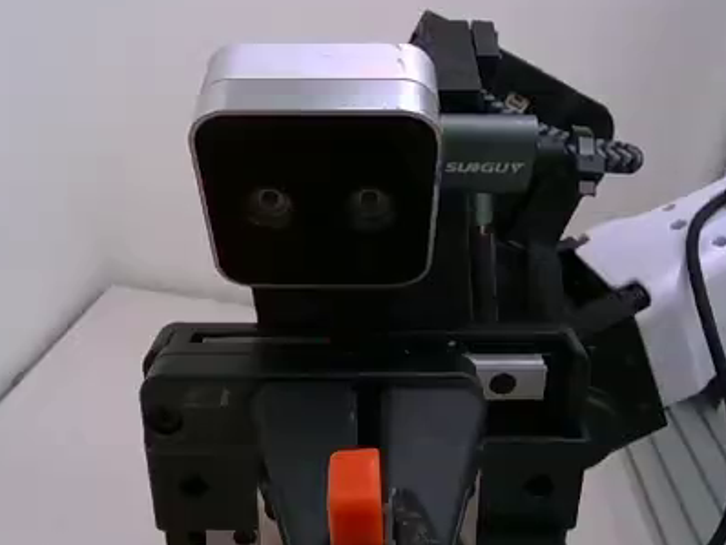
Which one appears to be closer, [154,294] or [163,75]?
[163,75]

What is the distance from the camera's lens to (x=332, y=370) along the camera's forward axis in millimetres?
147

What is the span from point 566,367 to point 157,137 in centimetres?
84.0

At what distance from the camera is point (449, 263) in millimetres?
163

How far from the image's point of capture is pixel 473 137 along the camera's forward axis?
0.431ft

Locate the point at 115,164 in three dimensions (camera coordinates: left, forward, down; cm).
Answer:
(32.5, 94.2, -14.2)

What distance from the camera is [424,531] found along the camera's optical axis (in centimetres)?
8.0

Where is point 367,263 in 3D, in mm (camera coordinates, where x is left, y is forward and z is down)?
(-1, 135, -2)

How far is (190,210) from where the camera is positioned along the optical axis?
963mm

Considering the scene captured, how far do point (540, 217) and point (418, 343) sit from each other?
0.314ft

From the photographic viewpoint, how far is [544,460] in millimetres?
172

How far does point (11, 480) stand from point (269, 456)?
0.614 m

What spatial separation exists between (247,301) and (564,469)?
86.3 centimetres

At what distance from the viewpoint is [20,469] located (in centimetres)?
65.8

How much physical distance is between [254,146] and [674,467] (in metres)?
0.747

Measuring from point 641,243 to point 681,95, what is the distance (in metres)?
0.671

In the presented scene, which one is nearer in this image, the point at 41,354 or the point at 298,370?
the point at 298,370

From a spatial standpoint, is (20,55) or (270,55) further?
(20,55)

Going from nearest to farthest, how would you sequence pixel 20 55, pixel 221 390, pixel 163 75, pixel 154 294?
pixel 221 390, pixel 20 55, pixel 163 75, pixel 154 294

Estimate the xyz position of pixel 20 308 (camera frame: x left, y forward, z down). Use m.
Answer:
(0.379, 0.792, 0.041)

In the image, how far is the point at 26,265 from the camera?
2.588 ft

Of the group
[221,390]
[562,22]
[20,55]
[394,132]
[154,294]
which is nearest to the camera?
[394,132]

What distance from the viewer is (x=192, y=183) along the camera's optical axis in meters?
0.946
